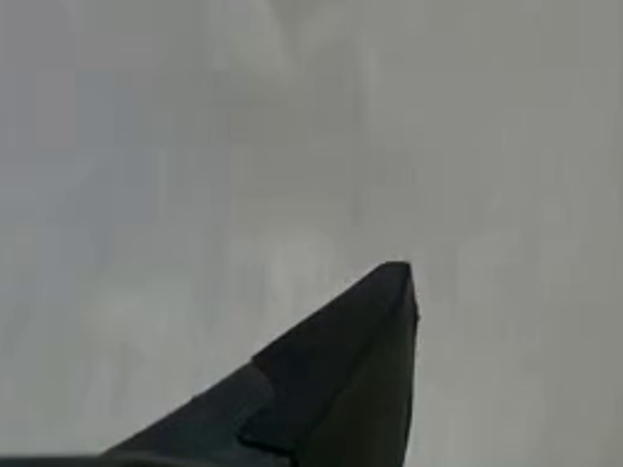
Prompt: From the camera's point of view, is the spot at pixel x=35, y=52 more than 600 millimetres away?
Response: No.

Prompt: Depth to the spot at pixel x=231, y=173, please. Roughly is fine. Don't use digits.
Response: Two hundred eighty-four millimetres.

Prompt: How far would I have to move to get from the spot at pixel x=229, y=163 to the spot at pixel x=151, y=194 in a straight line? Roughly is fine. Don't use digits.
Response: Twenty-nine millimetres.

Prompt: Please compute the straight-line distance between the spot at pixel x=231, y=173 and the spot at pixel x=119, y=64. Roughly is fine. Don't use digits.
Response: Seventy-three millimetres.

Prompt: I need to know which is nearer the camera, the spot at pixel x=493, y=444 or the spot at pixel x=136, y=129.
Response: The spot at pixel x=493, y=444.

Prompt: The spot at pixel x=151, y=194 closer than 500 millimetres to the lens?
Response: Yes.

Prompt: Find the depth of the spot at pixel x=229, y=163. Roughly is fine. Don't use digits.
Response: Two hundred eighty-five millimetres.

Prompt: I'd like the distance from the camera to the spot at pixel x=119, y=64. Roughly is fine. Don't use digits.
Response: Three hundred nineteen millimetres.

